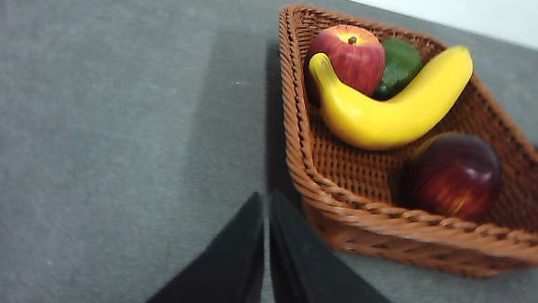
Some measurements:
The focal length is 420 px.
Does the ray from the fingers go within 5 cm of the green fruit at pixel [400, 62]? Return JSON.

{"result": false}

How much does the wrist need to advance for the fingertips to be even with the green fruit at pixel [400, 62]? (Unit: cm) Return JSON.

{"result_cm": 28.1}

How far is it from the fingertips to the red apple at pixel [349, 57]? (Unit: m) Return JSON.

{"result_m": 0.240}

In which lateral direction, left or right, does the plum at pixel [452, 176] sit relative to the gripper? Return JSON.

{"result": "right"}

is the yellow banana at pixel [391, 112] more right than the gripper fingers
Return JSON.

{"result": true}

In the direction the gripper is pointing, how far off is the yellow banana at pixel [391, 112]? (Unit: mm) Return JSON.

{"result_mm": 199}

